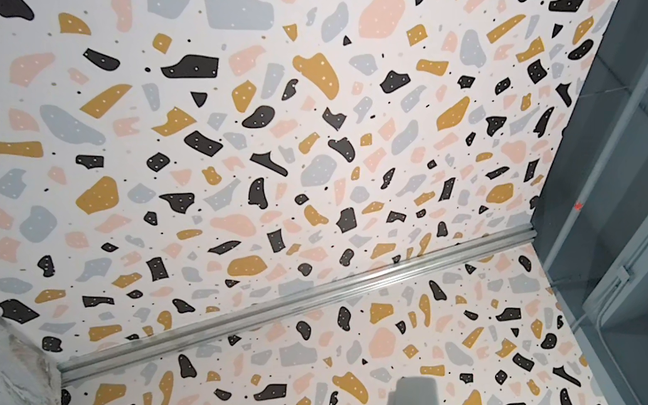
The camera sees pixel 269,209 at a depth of 0.781 meters.
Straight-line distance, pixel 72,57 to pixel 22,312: 0.405 meters.
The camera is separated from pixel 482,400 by 0.843 meters.
